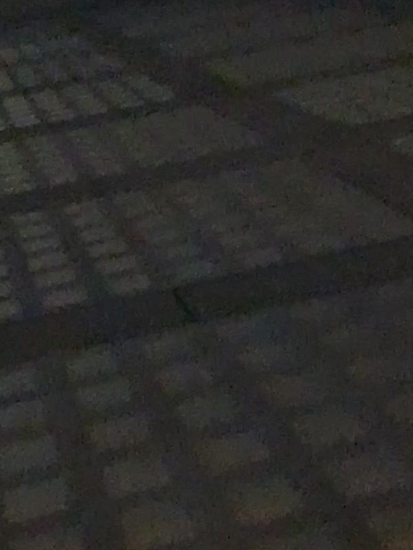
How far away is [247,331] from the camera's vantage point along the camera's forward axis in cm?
380

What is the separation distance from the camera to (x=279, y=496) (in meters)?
2.74

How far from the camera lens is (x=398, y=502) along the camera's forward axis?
2646 mm

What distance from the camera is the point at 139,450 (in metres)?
3.06

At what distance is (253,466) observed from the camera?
2.90m

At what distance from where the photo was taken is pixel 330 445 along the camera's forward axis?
2960mm
